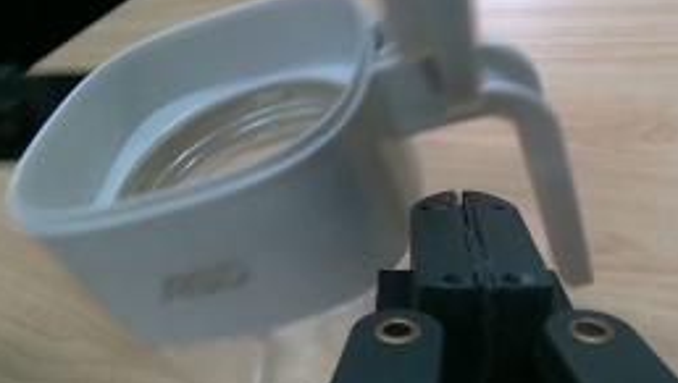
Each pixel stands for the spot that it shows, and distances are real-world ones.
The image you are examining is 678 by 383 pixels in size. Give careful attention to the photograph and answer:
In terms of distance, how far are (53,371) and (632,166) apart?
0.769 ft

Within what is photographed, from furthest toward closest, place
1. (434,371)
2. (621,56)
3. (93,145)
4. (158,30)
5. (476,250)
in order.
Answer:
(158,30) > (621,56) > (93,145) > (476,250) > (434,371)

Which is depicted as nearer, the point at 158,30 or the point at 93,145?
the point at 93,145

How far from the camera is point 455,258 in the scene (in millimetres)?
84

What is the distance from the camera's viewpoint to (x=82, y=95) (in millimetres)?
134

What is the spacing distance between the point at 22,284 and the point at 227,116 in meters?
0.205

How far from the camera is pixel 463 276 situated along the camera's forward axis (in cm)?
7.9

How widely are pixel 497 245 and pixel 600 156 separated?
5.80 inches

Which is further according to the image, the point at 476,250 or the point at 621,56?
the point at 621,56

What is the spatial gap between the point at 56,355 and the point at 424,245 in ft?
0.671

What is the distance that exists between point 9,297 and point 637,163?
0.281 metres

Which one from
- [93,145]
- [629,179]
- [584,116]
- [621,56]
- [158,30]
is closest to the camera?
[93,145]

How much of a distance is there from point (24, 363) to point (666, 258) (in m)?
0.245

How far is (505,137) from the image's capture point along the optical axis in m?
0.240

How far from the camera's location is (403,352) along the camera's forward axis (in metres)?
0.066

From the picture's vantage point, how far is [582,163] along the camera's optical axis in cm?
21.2

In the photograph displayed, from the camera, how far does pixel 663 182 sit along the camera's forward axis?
19.0 centimetres

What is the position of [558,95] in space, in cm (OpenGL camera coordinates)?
(9.9, 4.3, -24.8)

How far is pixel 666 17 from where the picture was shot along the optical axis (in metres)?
0.264

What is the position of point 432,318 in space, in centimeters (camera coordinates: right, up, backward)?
(1.3, -1.8, -7.7)

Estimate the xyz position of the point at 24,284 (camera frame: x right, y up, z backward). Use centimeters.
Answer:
(-14.5, -4.4, -28.7)

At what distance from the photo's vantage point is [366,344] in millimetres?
69

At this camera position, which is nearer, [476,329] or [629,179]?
[476,329]
